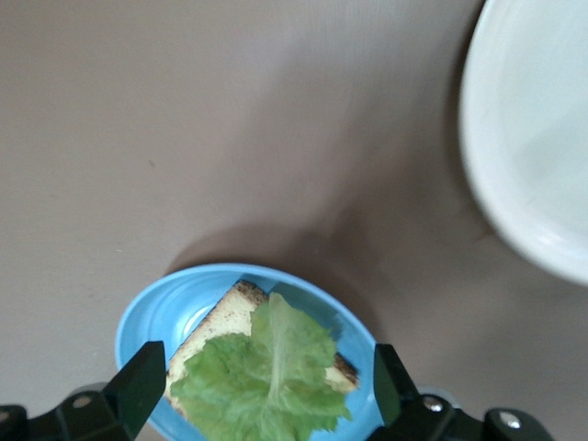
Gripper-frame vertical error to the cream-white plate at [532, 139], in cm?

9.9 cm up.

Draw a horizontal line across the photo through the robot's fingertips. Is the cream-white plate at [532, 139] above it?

Yes.

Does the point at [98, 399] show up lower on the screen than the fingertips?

Yes.

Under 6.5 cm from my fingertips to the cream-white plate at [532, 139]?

No.

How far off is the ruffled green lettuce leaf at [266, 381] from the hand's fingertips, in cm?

Approximately 7.4 cm.

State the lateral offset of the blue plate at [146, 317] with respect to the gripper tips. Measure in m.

0.094 m to the left.

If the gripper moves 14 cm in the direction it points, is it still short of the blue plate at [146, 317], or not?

No.

